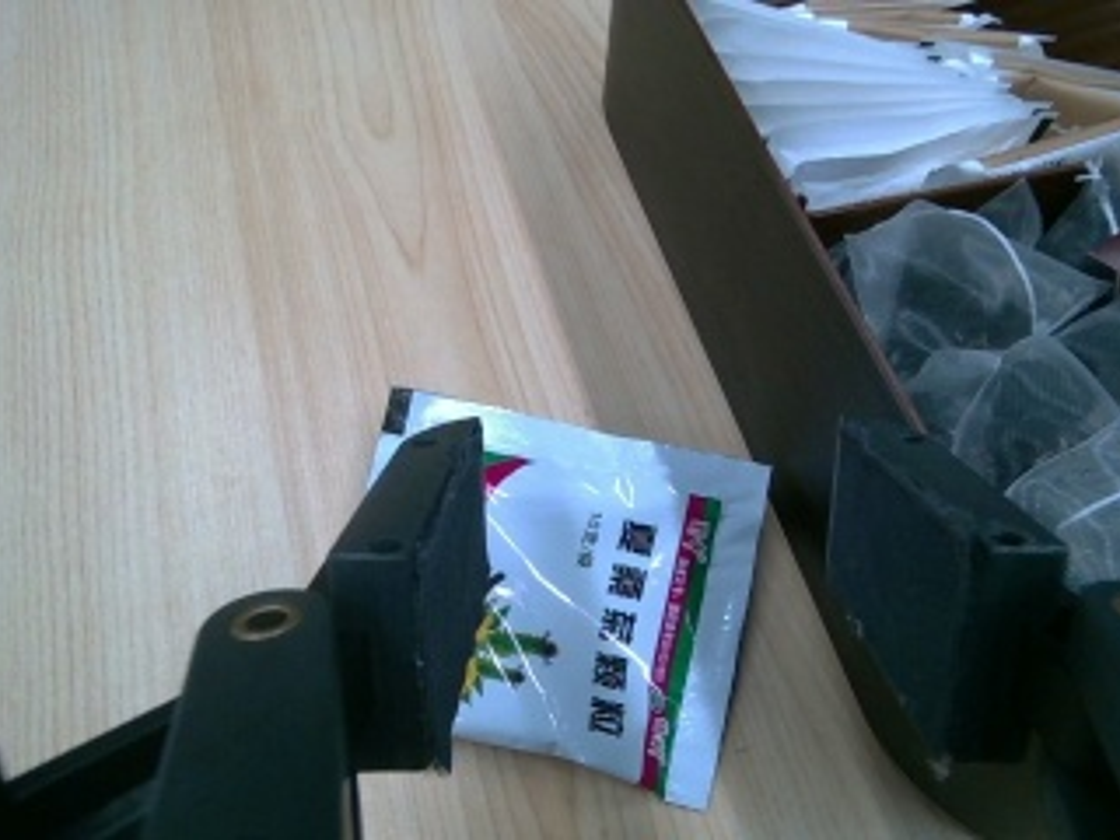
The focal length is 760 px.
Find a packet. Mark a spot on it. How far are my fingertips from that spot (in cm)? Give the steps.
Where the fingertips would meet: pixel (657, 464), depth ≈ 11.2 cm
Packet: pixel (621, 516), depth ≈ 16.0 cm
Ahead = object depth − fingertip depth = 16.0 − 11.2 = 4.8 cm
Right of the fingertips ≈ -0.4 cm
Down from the fingertips ≈ 1.4 cm
Straight-line distance = √(ahead² + right² + down²) = √(4.8² + (-0.4)² + 1.4²) = 5.0 cm
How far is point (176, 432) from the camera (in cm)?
17.2
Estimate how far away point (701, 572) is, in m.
0.158
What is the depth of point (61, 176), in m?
0.204
